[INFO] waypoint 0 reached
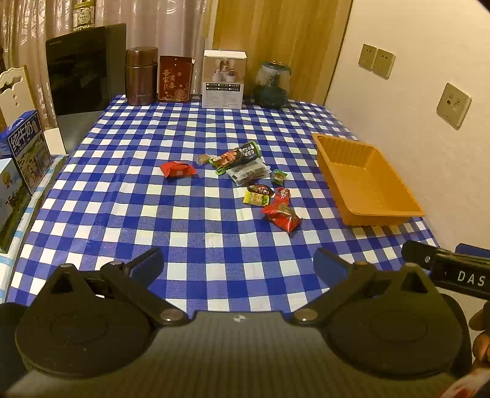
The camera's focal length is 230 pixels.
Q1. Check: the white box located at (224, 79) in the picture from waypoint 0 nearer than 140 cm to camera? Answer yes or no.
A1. yes

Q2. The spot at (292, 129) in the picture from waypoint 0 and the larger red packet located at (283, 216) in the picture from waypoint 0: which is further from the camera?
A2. spot at (292, 129) in the picture from waypoint 0

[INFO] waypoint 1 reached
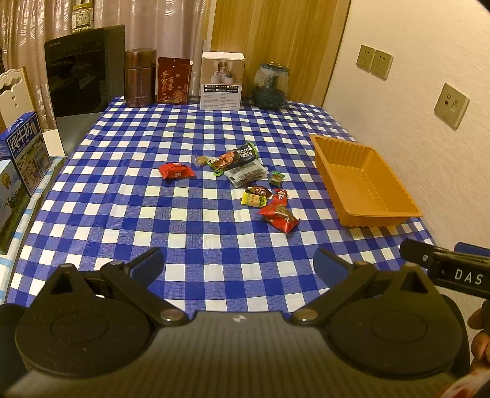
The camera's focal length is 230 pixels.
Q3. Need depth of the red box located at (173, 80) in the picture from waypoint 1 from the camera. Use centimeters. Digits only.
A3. 65.8

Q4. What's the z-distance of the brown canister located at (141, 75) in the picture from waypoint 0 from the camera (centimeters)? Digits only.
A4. 60.9

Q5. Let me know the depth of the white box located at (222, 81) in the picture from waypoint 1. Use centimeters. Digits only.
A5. 65.6

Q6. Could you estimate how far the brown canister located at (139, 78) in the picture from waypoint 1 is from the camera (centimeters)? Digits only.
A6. 61.4

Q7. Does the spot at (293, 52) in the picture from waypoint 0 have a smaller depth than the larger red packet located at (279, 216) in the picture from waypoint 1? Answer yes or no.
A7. no

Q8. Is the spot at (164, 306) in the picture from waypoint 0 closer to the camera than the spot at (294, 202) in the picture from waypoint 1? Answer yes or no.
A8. yes

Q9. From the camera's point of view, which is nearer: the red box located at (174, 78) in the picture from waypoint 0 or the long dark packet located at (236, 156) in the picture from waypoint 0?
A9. long dark packet

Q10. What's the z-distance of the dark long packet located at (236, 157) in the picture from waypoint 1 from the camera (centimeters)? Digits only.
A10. 48.3

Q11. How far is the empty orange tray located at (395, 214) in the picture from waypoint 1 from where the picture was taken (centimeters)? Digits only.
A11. 35.5

